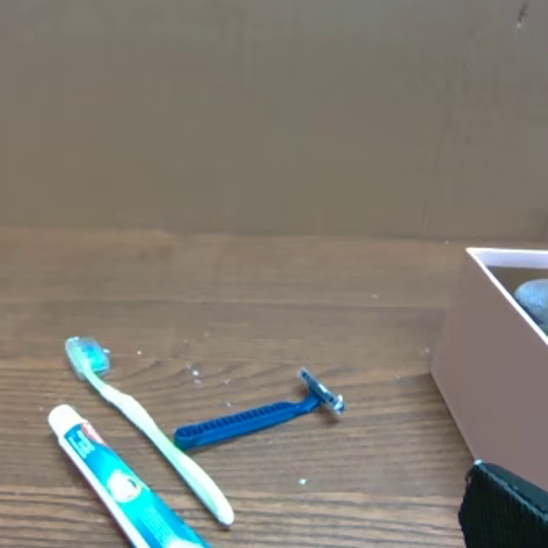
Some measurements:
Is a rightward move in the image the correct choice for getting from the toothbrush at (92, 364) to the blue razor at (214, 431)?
yes
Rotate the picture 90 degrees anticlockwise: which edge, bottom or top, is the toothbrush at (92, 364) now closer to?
bottom
